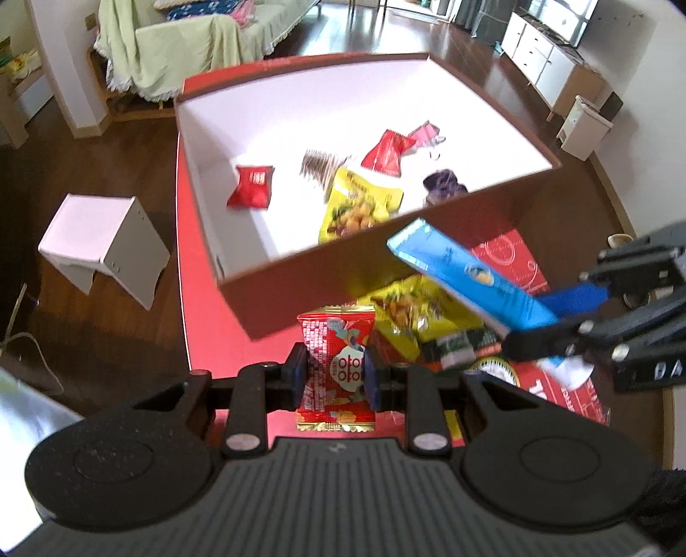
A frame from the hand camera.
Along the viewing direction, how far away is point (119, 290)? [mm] Maybe 948 mm.
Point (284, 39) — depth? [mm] 2086 mm from the camera.
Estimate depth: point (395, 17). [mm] The depth is 2758 mm.
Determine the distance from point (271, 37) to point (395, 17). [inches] About 89.4 in apart.
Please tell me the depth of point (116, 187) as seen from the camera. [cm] I'd estimate 118.6 cm.
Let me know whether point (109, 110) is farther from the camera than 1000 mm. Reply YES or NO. YES
